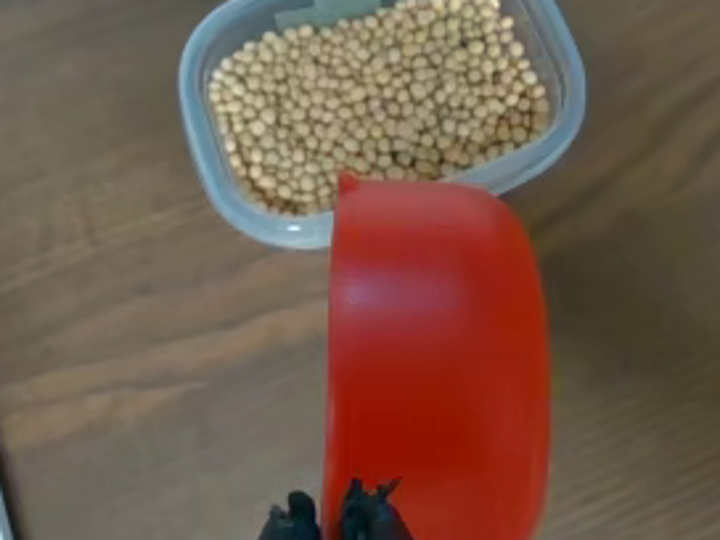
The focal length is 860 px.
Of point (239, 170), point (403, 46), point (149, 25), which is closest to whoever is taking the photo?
point (239, 170)

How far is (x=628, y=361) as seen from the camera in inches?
15.38

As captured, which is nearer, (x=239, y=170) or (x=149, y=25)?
(x=239, y=170)

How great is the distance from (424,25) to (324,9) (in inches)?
1.80

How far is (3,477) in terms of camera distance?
0.378m

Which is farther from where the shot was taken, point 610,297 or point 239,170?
point 610,297

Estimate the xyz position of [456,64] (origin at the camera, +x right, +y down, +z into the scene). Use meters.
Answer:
(0.042, -0.090, 0.380)

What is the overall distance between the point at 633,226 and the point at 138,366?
240 millimetres

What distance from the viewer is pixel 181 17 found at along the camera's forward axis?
1.477ft

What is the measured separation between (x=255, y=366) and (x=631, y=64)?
0.239m

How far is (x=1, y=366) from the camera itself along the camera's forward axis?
15.51 inches

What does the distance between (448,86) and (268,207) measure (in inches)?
3.78

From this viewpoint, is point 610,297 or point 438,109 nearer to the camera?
point 438,109

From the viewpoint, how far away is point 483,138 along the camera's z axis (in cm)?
36.8

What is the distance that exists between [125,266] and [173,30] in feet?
0.431

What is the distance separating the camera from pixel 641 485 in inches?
14.74

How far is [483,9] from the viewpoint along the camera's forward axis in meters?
0.387

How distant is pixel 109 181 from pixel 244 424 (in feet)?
0.460

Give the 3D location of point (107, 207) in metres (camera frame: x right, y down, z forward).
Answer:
(-0.125, -0.031, 0.418)

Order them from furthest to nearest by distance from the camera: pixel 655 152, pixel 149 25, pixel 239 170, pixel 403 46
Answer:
1. pixel 149 25
2. pixel 655 152
3. pixel 403 46
4. pixel 239 170

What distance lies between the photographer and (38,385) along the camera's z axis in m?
0.391

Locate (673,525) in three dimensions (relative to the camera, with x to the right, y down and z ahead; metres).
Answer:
(0.132, 0.108, 0.369)

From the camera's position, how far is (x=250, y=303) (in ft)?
1.318
